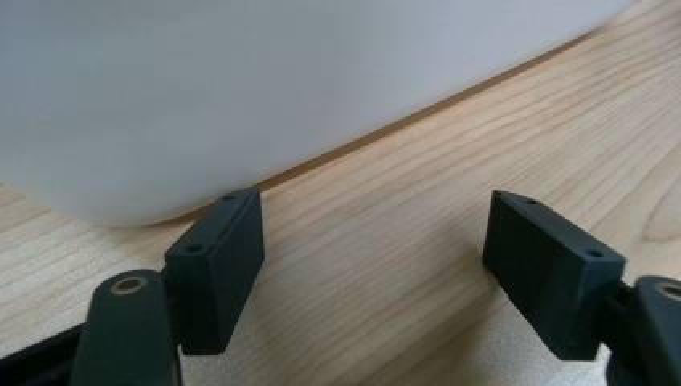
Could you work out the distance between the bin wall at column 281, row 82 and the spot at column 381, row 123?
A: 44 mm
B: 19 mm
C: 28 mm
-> A
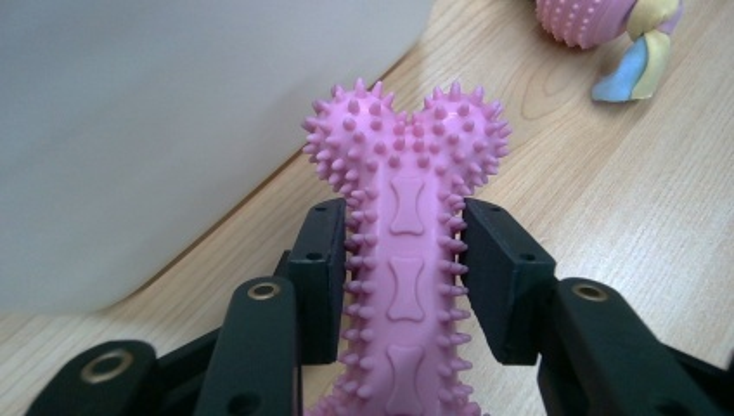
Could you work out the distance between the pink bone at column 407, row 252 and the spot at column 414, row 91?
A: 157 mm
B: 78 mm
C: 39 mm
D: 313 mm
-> A
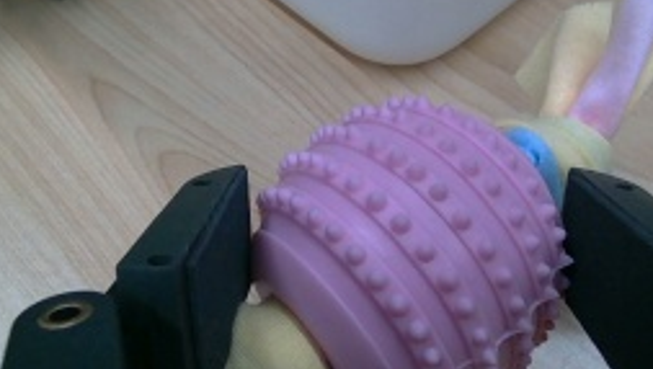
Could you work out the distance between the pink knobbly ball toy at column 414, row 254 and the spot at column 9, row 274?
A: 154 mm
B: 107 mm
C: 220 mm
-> A
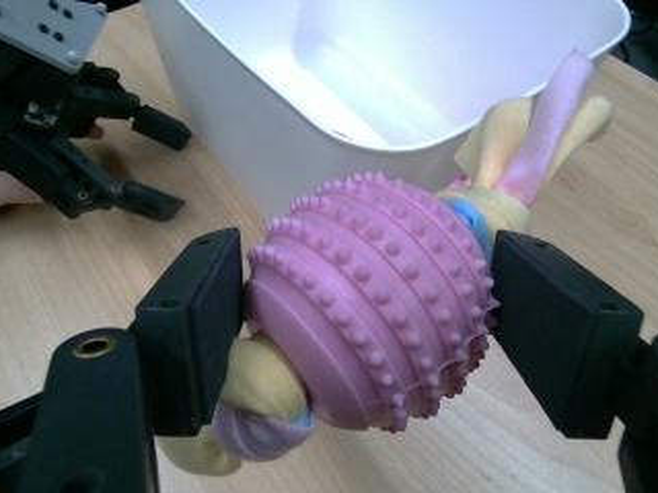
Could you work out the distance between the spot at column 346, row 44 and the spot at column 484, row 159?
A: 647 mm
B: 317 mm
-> B
